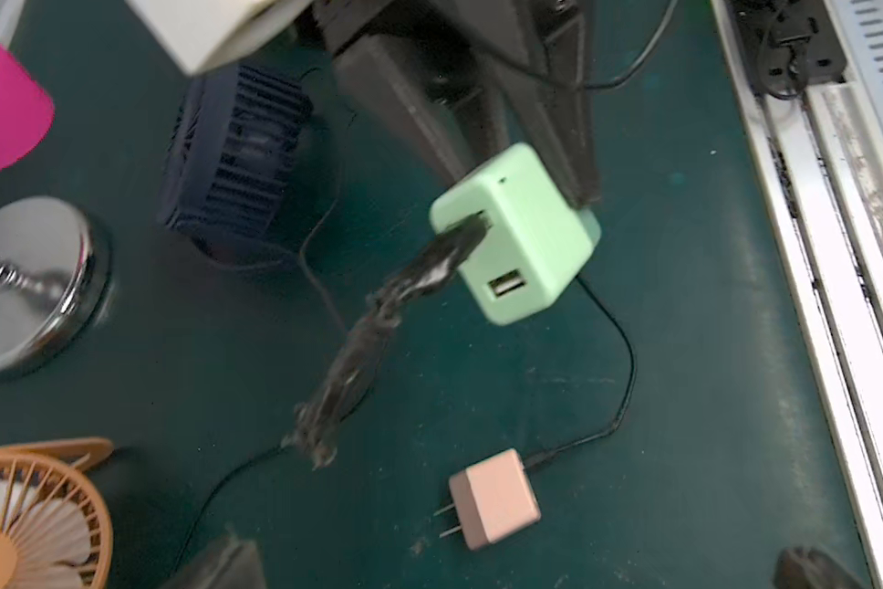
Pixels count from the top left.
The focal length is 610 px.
- Would the NumPy slice img[:, :img.shape[1] // 2] include the dark blue fan at 240,156?
= yes
- In a mirror-image copy of this picture, where would the mint-green adapter at 520,237 be relative to the dark blue fan at 240,156: right or left?
= left
